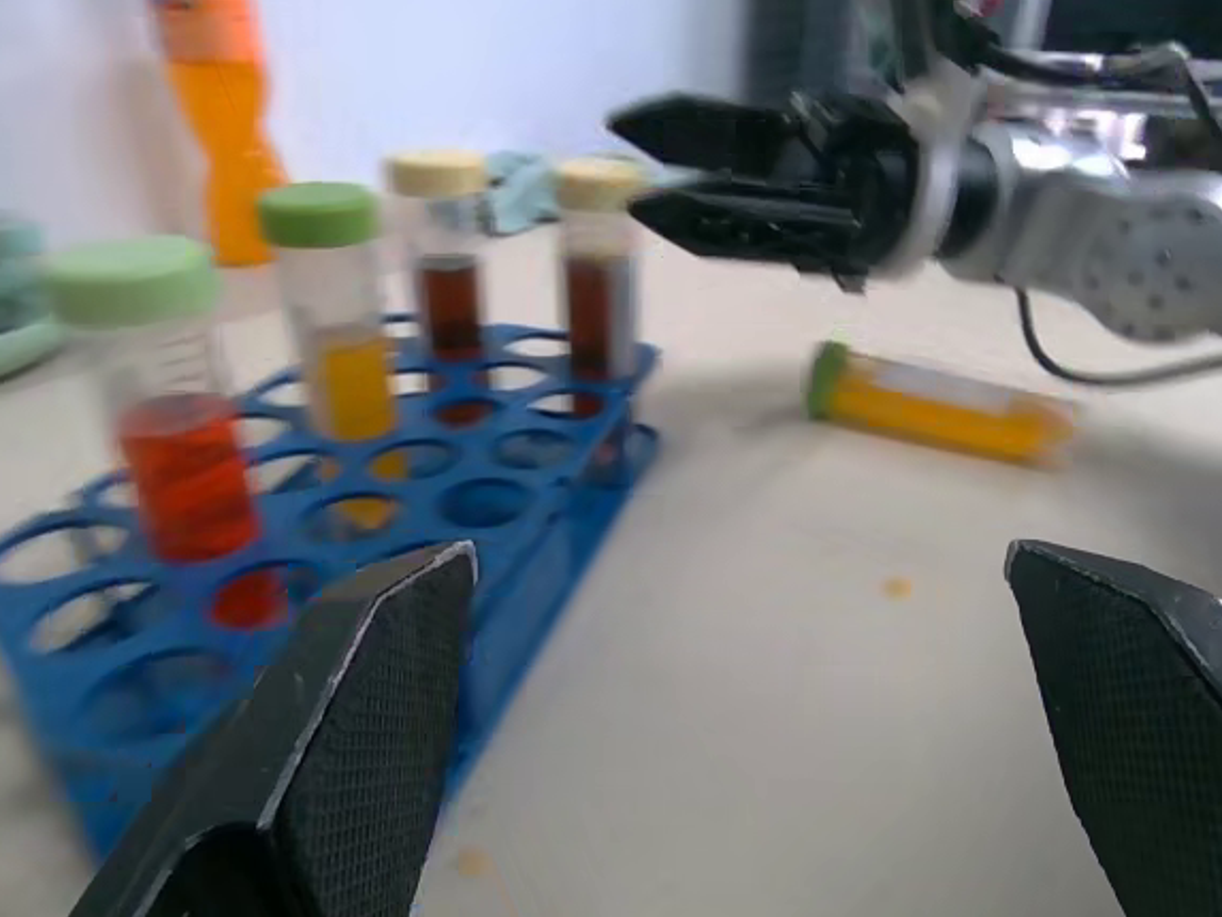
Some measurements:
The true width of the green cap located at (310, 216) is 0.031 m.
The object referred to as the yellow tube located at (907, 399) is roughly 0.110 m long.
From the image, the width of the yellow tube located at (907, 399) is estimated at 0.030 m.
